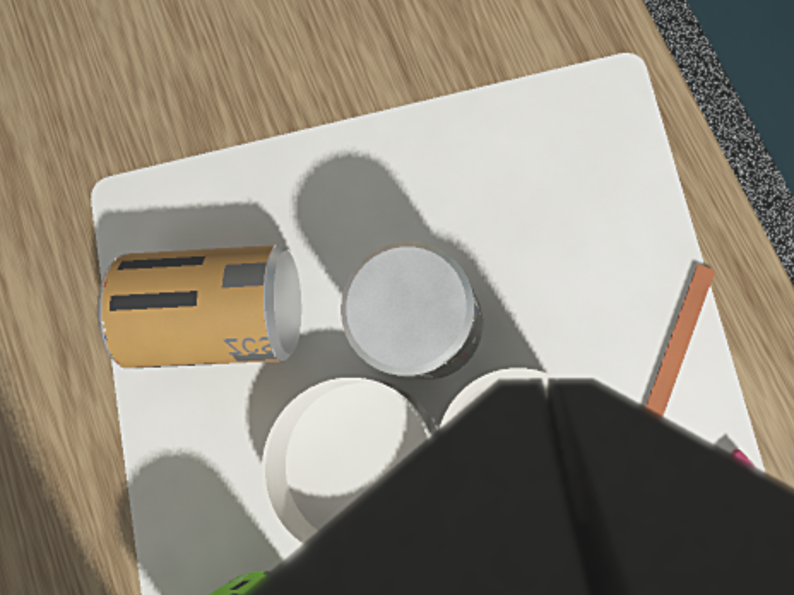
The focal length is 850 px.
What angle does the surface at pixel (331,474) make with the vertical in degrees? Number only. 90
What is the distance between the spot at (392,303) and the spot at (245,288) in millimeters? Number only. 103
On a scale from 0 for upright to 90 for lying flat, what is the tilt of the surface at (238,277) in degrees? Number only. 71
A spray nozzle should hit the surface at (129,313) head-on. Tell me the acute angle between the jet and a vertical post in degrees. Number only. 10
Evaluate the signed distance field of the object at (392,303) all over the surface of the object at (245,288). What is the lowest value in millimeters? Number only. 48
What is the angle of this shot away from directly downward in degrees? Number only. 11
